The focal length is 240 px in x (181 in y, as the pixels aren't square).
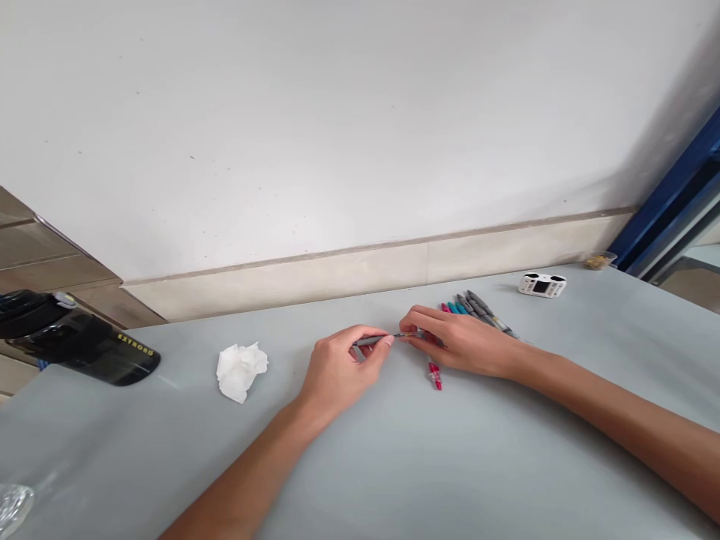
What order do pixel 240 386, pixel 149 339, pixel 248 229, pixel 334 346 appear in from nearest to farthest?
1. pixel 334 346
2. pixel 240 386
3. pixel 248 229
4. pixel 149 339

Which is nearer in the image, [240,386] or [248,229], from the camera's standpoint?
[240,386]

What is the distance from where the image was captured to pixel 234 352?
355mm

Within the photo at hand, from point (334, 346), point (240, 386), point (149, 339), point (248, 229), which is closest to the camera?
point (334, 346)

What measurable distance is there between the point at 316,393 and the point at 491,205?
0.431 meters

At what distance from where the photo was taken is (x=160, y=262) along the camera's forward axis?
407mm

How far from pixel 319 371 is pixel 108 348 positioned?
0.333 metres

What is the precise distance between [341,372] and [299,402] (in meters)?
0.062

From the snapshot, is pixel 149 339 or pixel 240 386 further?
pixel 149 339

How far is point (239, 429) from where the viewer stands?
0.955 ft

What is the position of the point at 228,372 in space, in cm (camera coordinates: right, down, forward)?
(-19.6, 20.1, 33.7)

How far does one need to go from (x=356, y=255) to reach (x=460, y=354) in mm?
252

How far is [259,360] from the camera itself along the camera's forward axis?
354 mm

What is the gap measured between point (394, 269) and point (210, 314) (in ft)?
1.450

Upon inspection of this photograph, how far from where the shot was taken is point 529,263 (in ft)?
1.618

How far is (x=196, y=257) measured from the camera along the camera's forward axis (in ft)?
1.354

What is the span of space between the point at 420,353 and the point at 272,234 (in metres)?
0.336

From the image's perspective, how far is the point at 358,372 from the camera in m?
0.270

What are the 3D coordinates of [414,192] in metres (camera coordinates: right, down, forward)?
(0.080, -0.156, 0.367)

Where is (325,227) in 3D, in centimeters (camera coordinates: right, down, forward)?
(-6.0, -9.5, 39.8)

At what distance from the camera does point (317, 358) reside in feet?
0.930

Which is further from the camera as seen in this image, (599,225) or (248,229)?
(599,225)

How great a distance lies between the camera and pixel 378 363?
0.930 ft
